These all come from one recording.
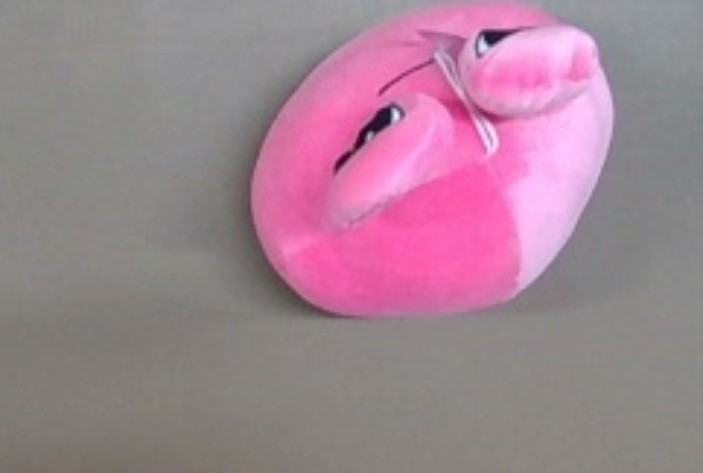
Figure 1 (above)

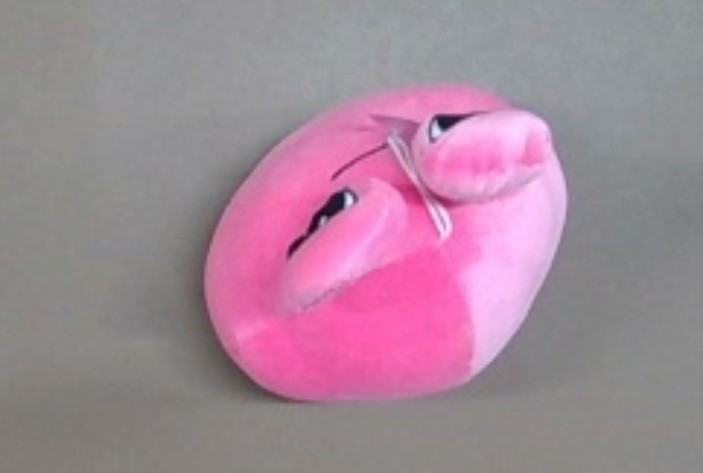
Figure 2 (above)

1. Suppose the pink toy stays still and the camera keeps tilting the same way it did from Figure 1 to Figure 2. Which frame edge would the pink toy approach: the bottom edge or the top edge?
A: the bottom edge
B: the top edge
A: the bottom edge
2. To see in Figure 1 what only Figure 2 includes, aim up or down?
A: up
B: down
A: up
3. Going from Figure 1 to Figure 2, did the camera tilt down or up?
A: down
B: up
B: up
